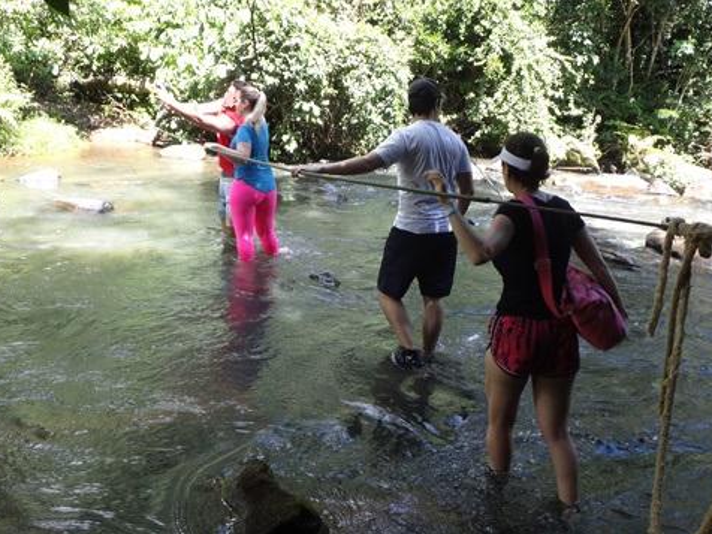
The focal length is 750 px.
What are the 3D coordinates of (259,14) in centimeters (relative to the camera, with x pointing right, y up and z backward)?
(-184, 482, -1443)

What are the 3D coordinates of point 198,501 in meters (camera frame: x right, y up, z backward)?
(-0.74, -1.10, -3.53)

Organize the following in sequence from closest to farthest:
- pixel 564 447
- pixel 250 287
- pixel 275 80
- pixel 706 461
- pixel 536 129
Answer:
pixel 564 447, pixel 706 461, pixel 250 287, pixel 275 80, pixel 536 129

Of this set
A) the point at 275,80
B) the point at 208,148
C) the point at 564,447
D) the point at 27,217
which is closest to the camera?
the point at 564,447

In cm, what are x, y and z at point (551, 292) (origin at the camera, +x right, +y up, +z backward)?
(83, -11, -320)

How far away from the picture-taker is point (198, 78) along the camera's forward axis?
15693mm

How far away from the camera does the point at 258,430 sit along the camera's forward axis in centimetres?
427

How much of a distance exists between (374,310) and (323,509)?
3.29m

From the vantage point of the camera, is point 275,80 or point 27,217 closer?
point 27,217

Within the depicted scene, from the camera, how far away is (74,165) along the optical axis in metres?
14.7

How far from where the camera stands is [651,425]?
4614mm

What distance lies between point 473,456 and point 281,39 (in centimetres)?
1195

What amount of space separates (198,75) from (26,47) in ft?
20.3

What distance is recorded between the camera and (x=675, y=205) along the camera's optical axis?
14717mm

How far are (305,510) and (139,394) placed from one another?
194cm

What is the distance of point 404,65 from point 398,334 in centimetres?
1200

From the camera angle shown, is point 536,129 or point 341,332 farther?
point 536,129

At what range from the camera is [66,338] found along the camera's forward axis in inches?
220

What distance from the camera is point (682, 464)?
4.15m

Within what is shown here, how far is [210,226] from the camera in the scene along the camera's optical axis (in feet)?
32.9

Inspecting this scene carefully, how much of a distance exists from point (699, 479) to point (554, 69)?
52.7 feet

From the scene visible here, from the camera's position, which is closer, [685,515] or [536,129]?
[685,515]

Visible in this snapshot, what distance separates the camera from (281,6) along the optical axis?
14148mm
